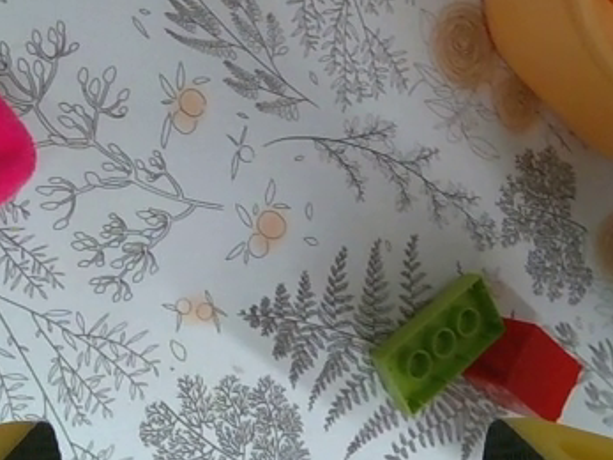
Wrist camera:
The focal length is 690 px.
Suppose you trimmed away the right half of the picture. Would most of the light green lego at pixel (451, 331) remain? no
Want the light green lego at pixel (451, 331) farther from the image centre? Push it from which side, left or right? left
